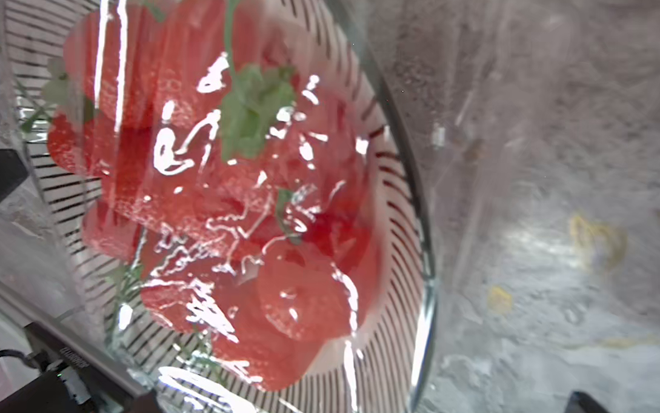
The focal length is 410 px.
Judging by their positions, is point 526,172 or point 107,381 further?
point 107,381

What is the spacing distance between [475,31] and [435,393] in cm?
12.4

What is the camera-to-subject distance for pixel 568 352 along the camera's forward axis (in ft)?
0.40

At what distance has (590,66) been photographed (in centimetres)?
9.1

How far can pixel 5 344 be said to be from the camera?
1.948 ft

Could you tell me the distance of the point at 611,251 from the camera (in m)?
0.10

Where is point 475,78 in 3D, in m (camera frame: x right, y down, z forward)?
(0.040, -0.033, 0.108)

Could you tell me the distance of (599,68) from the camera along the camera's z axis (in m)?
0.09

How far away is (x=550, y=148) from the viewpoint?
10.3 centimetres

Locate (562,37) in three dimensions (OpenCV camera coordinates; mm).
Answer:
(56, -38, 93)

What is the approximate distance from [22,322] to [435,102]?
22.08 inches

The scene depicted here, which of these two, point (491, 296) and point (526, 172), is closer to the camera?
point (526, 172)

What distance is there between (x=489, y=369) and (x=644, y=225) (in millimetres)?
69

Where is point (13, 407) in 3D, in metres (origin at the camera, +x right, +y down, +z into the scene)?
(-0.275, 0.162, 0.385)

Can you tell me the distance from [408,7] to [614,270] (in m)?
0.09

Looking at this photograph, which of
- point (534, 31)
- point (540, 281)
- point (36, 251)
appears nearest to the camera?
point (534, 31)

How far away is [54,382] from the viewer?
0.41m

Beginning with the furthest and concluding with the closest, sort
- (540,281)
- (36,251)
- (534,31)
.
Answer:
(36,251), (540,281), (534,31)

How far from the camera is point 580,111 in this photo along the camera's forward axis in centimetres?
9.6

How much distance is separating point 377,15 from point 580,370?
11.7 centimetres

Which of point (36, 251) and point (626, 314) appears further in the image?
point (36, 251)

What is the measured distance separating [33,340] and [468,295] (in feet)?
1.62

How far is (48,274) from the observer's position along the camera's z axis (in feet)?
1.26
